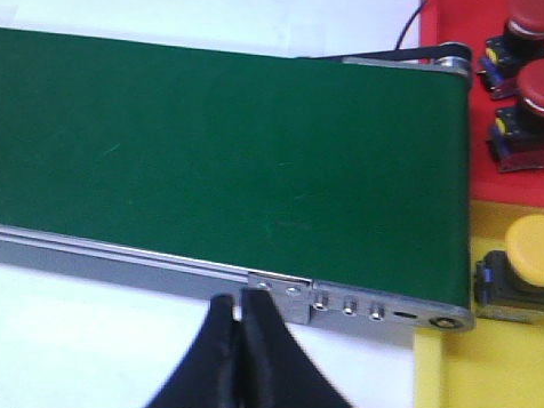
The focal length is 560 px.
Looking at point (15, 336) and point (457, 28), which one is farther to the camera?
point (457, 28)

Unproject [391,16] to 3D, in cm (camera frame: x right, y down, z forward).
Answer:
(9.9, -15.6, 47.2)

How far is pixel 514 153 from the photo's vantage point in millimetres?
374

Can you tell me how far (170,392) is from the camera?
78 millimetres

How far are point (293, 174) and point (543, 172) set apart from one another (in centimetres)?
18.4

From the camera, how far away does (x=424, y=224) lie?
30.4cm

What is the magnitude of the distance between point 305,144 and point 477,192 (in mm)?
112

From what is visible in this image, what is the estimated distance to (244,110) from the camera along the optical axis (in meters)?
0.343

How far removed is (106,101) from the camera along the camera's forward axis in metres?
0.348

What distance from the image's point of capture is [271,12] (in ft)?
1.576

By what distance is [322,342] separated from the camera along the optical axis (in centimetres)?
34.6

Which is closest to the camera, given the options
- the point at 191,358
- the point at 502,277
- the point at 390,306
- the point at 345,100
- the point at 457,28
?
the point at 191,358

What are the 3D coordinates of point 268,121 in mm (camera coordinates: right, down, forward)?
(-2, -50, 339)

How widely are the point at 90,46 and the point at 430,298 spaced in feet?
0.869

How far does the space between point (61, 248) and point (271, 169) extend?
0.129 metres

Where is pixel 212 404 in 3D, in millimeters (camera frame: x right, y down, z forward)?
(-8, 26, 75)

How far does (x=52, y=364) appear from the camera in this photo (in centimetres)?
34.2

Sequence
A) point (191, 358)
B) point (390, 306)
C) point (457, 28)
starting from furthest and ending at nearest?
point (457, 28) > point (390, 306) > point (191, 358)

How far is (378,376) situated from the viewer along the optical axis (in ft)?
1.102

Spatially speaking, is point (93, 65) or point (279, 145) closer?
point (279, 145)

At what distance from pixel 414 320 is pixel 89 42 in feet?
0.881

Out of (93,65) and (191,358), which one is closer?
(191,358)

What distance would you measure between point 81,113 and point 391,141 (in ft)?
0.620
